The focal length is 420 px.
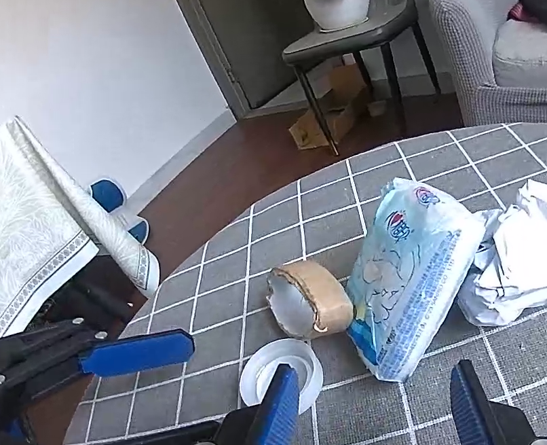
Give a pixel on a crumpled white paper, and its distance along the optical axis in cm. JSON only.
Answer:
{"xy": [521, 263], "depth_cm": 12.7}

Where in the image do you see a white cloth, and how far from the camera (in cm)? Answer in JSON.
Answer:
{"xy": [15, 225], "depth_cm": 61.3}

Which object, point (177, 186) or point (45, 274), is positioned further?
point (177, 186)

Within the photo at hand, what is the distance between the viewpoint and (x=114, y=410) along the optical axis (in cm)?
23.5

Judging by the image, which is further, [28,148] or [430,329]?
[28,148]

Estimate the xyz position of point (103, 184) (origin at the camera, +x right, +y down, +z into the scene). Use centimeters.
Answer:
(-81.3, -18.9, 185.8)

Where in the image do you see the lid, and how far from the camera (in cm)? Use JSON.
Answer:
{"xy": [264, 361], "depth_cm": 19.7}

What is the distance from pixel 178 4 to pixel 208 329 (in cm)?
236.1

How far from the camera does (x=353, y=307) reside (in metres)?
0.177

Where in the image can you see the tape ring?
[309, 308]

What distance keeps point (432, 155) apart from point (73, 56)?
6.684ft

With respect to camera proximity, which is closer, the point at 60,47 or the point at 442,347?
the point at 442,347

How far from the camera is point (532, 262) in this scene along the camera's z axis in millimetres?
127

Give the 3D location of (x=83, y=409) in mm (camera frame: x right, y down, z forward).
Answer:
(-141, 122, 250)

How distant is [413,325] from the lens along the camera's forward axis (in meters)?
0.143

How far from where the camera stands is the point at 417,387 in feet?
0.510

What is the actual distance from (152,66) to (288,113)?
801 millimetres

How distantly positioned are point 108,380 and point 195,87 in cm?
225.9

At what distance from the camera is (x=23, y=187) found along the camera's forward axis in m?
0.611

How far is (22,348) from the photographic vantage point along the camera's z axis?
0.180 m

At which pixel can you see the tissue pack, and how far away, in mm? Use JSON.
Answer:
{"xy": [415, 280], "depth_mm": 141}

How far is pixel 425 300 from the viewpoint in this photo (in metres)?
0.140
